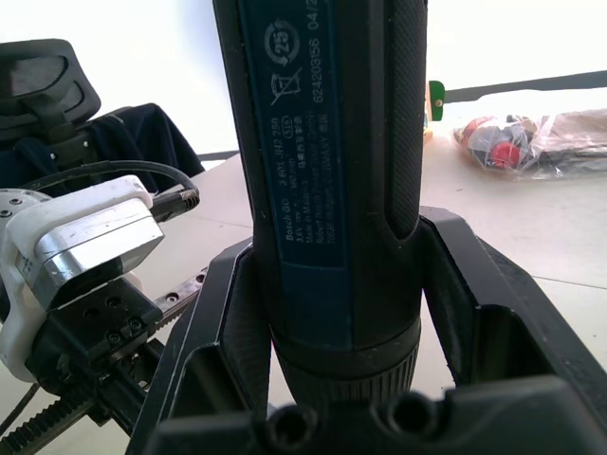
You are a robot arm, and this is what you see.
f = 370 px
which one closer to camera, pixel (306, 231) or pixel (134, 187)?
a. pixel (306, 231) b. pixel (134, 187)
a.
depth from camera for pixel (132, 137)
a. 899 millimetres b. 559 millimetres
a.
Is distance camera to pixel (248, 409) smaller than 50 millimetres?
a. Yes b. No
b.
